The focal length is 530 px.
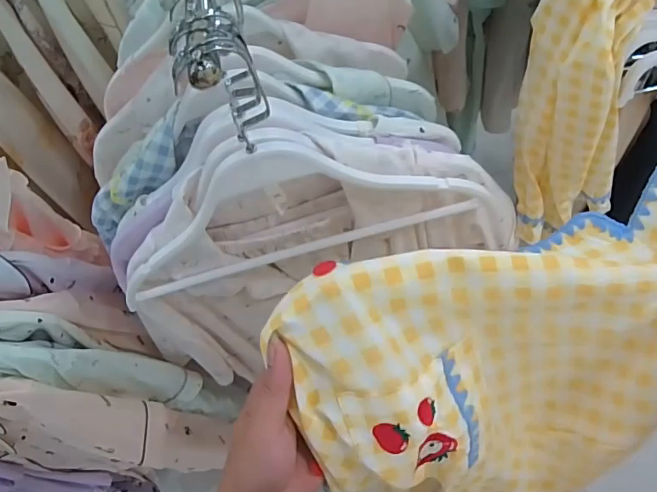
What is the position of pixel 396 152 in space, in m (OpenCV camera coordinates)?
(0.056, -0.080, 0.442)

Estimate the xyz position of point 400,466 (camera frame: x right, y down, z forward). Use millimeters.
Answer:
(41, 141, 313)

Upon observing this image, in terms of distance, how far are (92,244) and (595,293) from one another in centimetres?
66.8

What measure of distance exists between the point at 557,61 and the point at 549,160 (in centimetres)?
12.5

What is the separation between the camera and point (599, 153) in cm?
47.9

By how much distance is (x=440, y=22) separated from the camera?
2.058 feet

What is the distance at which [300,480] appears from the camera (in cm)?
35.0

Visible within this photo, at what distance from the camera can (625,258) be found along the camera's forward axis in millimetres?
308

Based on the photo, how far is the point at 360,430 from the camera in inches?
12.46

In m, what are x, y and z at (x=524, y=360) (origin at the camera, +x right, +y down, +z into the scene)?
(0.145, 0.086, 0.367)

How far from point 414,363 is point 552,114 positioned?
29.5 cm

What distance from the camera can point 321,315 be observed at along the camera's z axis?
314mm

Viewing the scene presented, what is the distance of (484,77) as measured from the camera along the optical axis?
3.153 ft

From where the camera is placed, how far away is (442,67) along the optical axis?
87.7 cm

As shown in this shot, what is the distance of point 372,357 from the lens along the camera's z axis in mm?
308

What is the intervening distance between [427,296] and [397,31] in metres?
0.382
